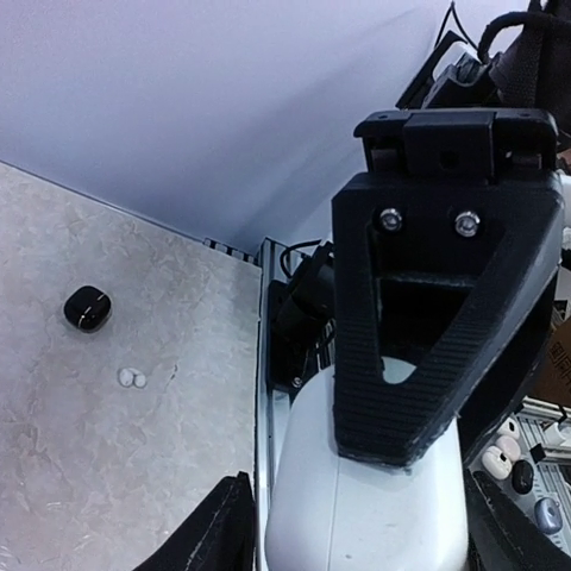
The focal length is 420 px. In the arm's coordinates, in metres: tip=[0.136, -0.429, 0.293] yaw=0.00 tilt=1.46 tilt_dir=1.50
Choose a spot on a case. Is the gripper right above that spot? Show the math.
Case: at (365, 506)
Going straight down, the gripper lands at: (353, 494)
Gap right in the picture: about -0.009 m (measured parallel to the ground, though from here the point appears right of the landing spot)
Gap up in the picture: about -0.014 m
Picture right, in the arm's axes = (cos(yaw), sin(yaw)) = (cos(0.00), sin(0.00)) = (1.000, 0.000)
Picture up, in the arm's axes = (-sin(yaw), cos(yaw)) = (0.000, 1.000)
Move = gap right * picture right + gap up * picture up = -0.009 * (1.000, 0.000) + (-0.014) * (0.000, 1.000) = (-0.009, -0.014) m
Target = tip + move = (0.136, -0.429) + (-0.009, -0.014) = (0.127, -0.443) m
Distance to move = sqrt((-0.009)^2 + (-0.014)^2) = 0.017 m
Lined up (within 0.02 m)? 0.017 < 0.02, so yes
